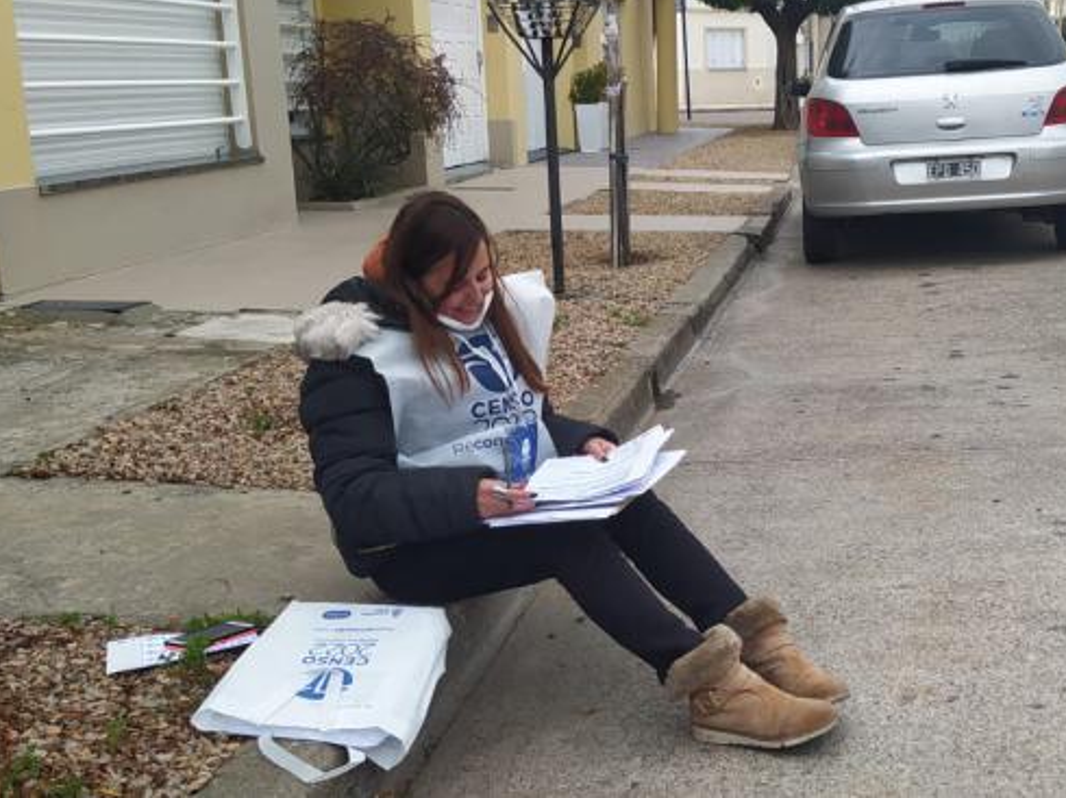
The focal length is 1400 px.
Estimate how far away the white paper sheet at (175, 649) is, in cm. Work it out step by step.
Edge pixels: (104, 659), (255, 629)
True span: about 35.2 cm
Span in the image = sqrt((255 - 104)^2 + (659 - 629)^2) = 154 px
Distance from the camera = focal length * true span / span in the image = 1400 * 35.2 / 154 = 320.0 cm
